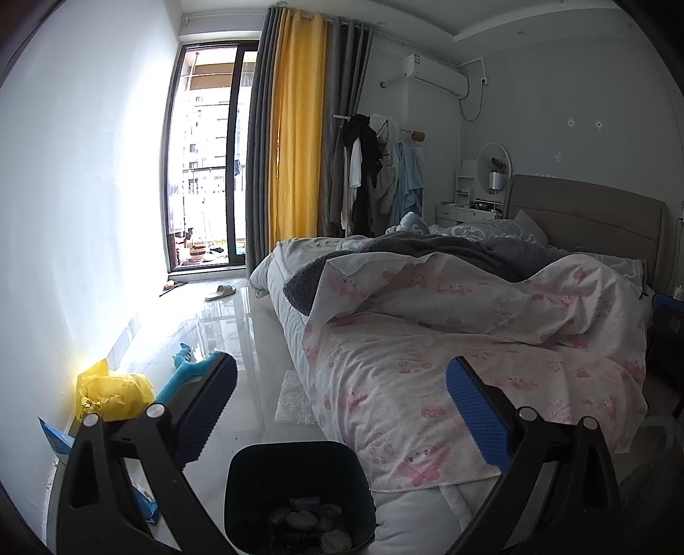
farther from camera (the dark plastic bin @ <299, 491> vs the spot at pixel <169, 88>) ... spot at pixel <169, 88>
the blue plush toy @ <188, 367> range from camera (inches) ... 35.6
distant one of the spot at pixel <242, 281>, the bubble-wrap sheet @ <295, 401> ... spot at pixel <242, 281>
